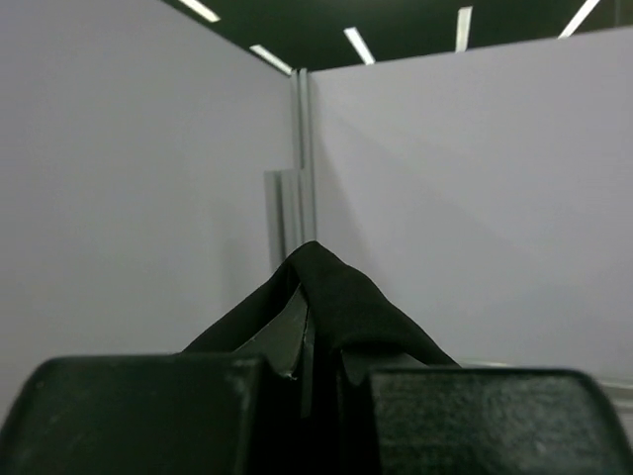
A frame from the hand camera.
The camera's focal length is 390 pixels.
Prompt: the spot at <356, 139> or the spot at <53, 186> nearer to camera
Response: spot at <53, 186>

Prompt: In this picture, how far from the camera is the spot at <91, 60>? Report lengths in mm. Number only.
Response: 358

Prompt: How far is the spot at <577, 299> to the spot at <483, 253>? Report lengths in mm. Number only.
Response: 173

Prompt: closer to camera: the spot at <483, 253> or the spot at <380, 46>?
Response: spot at <483, 253>

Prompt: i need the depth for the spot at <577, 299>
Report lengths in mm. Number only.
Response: 668

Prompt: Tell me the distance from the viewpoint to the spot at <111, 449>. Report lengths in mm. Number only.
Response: 30

